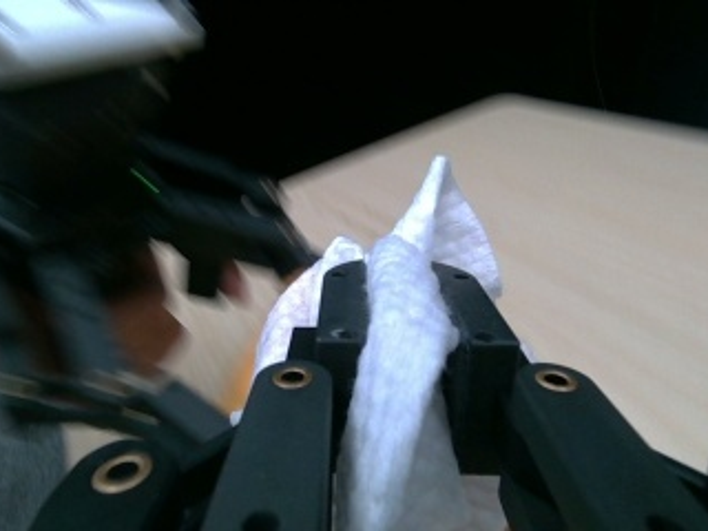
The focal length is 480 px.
depth from camera for the wipe located at 410,299
Measure in inches.
3 inches

How far is the surface at 631,421 from where the picture was taken (inches)?
9 inches

Could you work out the distance between the surface at 89,297 and the wipe located at 410,299 (inches)?
4 inches

The surface at 14,470 — depth (inches)?
43 inches

which one closer to camera, the surface at 89,297 or the surface at 496,430?
the surface at 496,430

what is distance between the surface at 589,160 and the surface at 14,470
Measure in inches.
52 inches

